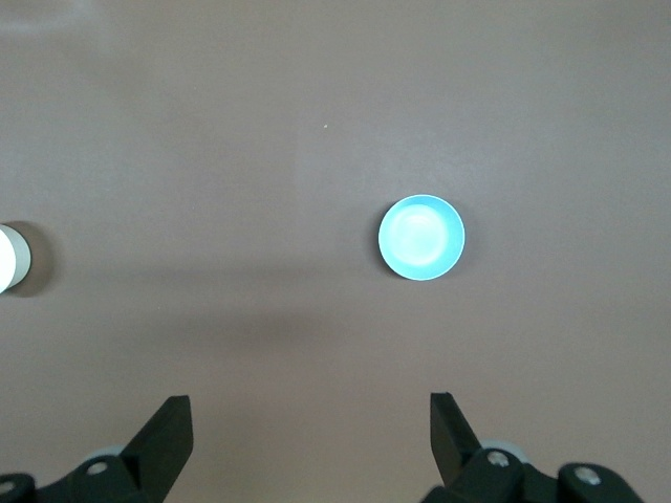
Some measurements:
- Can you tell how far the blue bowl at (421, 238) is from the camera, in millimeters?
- Close to 608 millimeters.
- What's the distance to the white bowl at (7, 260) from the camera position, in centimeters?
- The depth is 56.6 centimeters.
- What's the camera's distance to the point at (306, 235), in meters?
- The depth is 0.616 meters.
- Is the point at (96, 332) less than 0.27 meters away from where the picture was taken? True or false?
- False
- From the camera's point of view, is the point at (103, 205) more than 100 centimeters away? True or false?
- False
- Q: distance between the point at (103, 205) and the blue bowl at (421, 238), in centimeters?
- Roughly 49.1 centimeters.
